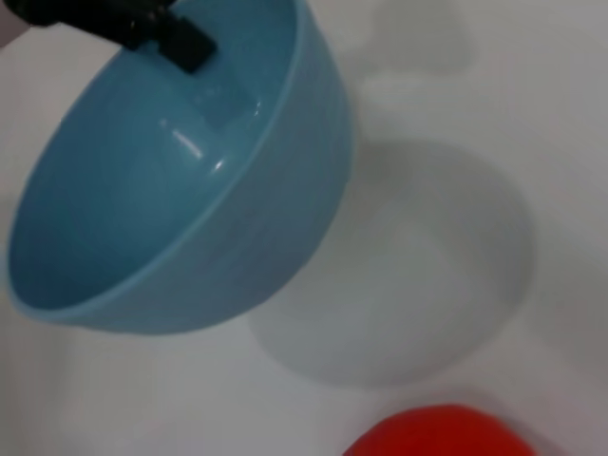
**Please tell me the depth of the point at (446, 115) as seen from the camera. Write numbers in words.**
Thirty-two centimetres

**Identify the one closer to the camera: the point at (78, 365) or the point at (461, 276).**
The point at (461, 276)

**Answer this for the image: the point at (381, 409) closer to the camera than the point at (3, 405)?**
Yes

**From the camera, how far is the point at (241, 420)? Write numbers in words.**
Twenty-seven centimetres

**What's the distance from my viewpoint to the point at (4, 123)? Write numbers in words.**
Forty-eight centimetres

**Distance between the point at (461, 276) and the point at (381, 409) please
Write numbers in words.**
Seven centimetres

